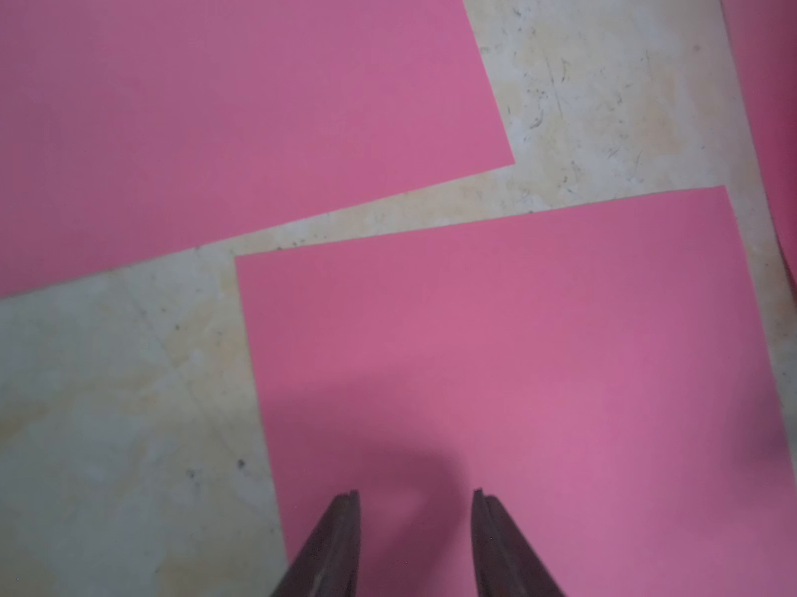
gripper-frame in-plane gripper move to the pink paper at pixel (536, 357):
right by 1.7in, then up by 1.0in
the pink paper at pixel (536, 357) forward separation from fingertips along the tool axis:
1.1in
